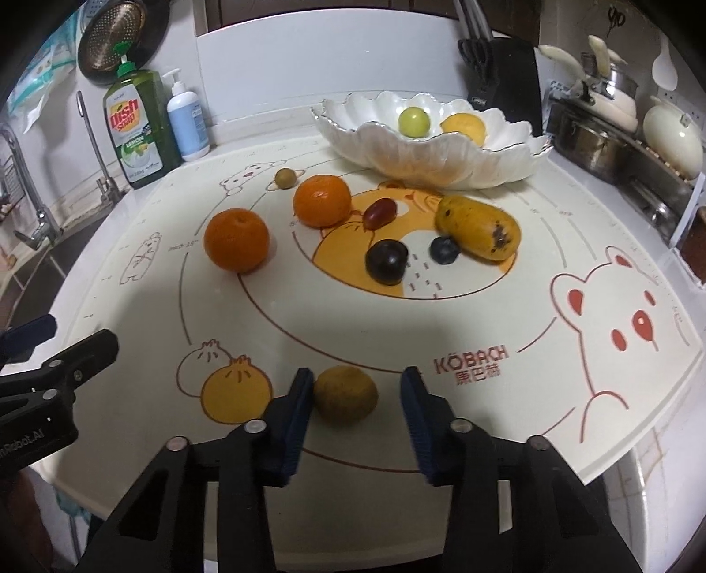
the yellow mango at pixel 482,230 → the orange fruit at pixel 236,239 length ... 6 in
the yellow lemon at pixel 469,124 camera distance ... 11 in
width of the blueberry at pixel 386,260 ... 1 in
